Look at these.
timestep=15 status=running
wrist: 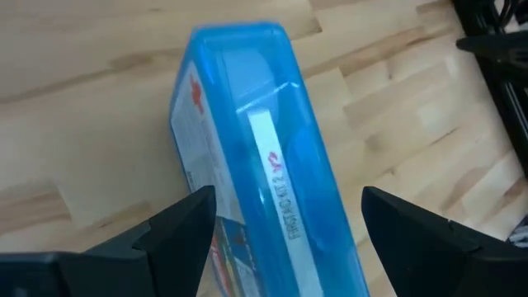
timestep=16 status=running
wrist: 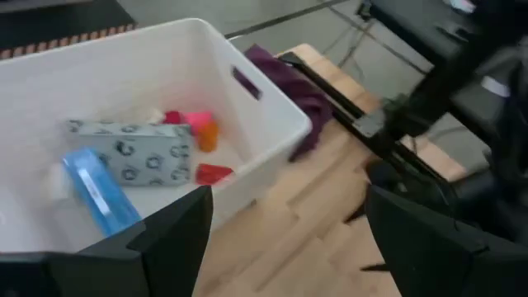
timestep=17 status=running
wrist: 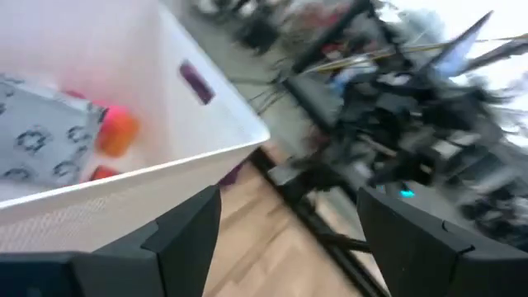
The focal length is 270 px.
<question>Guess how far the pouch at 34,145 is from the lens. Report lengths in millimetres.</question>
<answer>317</answer>
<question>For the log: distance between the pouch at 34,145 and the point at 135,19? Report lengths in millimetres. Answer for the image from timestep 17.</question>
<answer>228</answer>
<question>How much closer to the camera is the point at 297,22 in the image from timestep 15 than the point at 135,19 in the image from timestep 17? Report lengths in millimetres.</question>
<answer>111</answer>
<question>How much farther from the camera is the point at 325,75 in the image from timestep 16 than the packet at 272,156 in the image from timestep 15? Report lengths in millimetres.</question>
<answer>698</answer>
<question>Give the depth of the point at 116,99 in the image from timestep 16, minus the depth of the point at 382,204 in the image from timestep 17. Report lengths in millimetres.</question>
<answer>382</answer>
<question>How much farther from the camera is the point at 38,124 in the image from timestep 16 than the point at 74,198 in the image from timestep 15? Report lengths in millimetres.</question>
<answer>213</answer>
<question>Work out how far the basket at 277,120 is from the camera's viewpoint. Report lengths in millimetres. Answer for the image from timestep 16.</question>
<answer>437</answer>
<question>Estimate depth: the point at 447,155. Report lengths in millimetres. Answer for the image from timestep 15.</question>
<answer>368</answer>
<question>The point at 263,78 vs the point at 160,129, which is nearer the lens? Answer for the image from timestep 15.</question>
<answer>point at 263,78</answer>
